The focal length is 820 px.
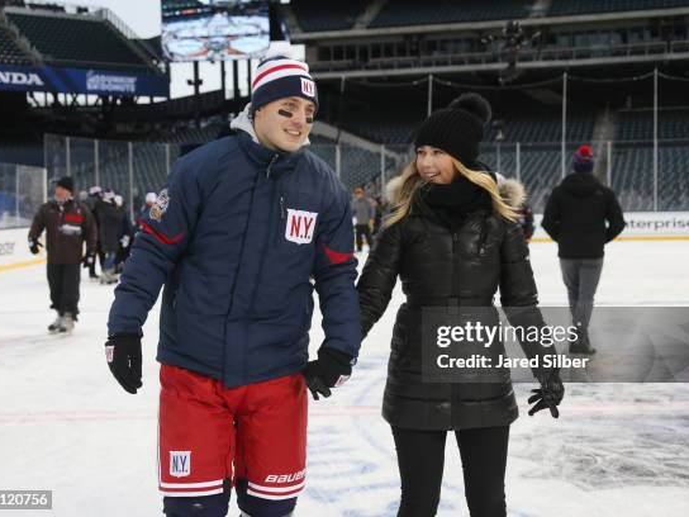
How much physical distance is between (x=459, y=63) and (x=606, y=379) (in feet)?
100

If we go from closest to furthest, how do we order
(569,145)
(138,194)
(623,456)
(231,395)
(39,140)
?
(231,395)
(623,456)
(138,194)
(569,145)
(39,140)

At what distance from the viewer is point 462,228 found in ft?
7.47

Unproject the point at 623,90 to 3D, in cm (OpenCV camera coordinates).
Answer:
(1136, -683, 3318)

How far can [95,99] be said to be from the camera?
40.6 meters

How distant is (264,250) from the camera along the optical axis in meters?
2.14

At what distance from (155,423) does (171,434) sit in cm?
233

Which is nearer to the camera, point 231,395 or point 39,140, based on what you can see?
point 231,395

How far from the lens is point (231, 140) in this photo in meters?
2.19

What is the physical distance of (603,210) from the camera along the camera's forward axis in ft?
19.5

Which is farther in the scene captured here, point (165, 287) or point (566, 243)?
point (566, 243)

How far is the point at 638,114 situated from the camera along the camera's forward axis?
1220 inches

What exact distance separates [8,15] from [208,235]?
36299mm

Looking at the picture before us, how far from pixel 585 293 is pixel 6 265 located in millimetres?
12051

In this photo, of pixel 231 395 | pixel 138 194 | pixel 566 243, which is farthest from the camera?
pixel 138 194

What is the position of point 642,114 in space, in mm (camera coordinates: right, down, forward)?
(11300, -5446, 30881)

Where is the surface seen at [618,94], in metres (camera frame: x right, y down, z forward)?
(11.18, -6.69, 33.24)

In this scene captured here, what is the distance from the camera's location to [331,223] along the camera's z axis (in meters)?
2.25

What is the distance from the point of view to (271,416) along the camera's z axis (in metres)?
2.16

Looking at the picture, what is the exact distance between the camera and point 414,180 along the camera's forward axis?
2361mm

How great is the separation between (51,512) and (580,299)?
4.26 m

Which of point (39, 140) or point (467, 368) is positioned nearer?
point (467, 368)

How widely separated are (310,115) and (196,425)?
0.89 m
